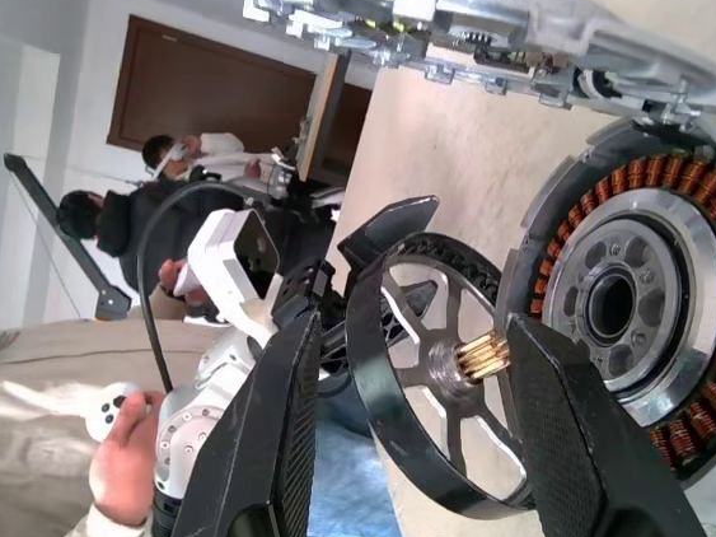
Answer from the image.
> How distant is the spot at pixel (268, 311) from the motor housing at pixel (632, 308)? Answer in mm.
197 mm
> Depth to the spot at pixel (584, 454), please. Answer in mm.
64 mm
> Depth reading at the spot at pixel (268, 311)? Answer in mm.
278 mm
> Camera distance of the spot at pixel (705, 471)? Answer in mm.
94 mm
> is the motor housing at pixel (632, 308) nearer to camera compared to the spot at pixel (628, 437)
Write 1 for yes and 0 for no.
0
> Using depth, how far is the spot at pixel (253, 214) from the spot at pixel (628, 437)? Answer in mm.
235 mm
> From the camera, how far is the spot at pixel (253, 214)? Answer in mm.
276 mm
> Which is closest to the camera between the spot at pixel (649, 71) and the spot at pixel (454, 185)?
the spot at pixel (649, 71)
